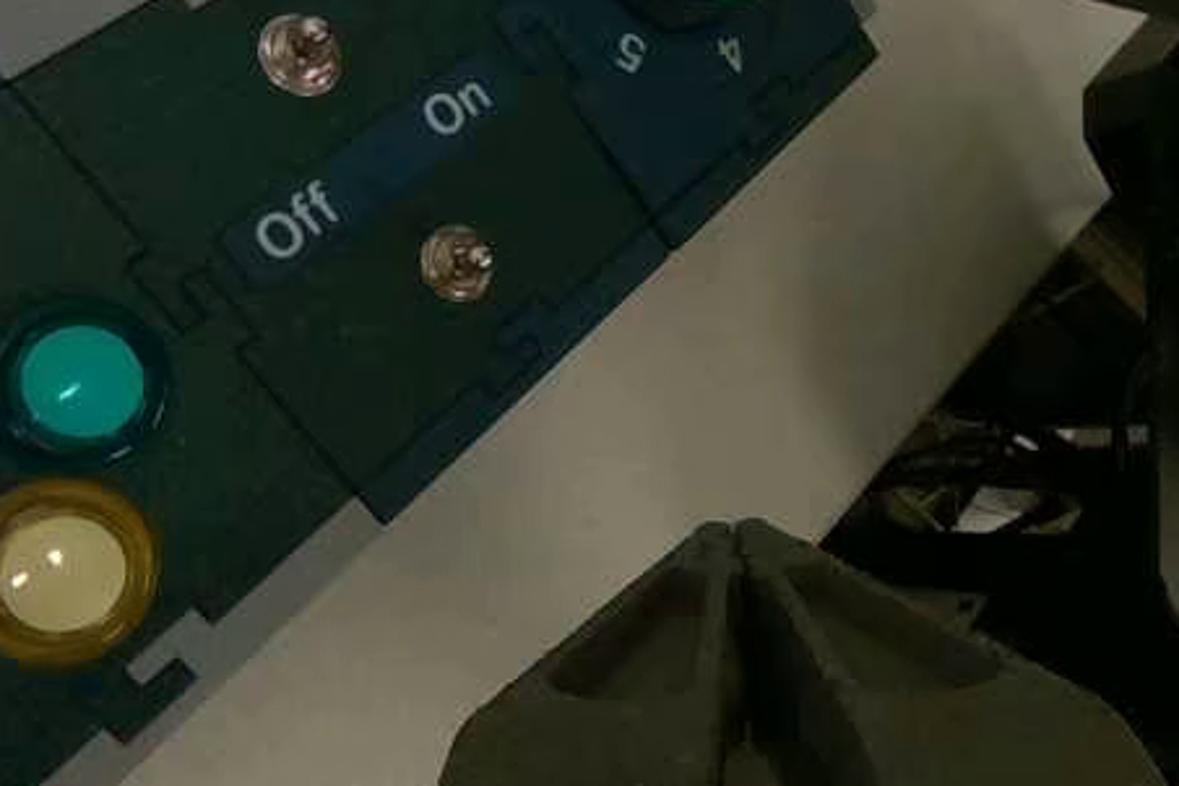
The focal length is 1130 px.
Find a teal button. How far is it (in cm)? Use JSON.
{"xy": [84, 381], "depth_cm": 20.0}
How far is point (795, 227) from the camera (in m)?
0.425
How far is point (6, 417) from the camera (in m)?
0.196
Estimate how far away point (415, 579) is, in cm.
33.2
